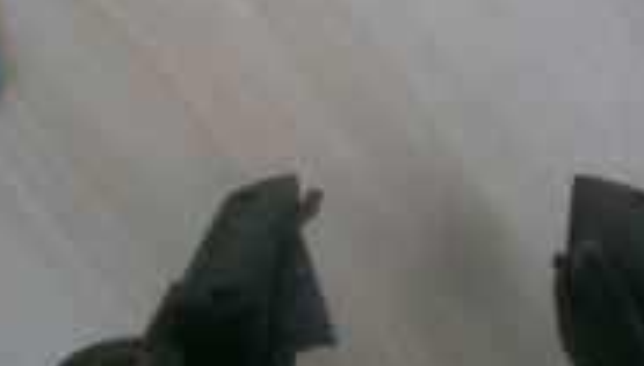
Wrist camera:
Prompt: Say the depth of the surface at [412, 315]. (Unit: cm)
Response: 14.0

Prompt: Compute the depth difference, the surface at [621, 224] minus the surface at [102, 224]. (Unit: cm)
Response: -6.3

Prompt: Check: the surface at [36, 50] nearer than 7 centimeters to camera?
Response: nope

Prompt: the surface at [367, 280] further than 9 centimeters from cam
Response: yep

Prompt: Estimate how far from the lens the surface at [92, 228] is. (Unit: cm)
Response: 14.3

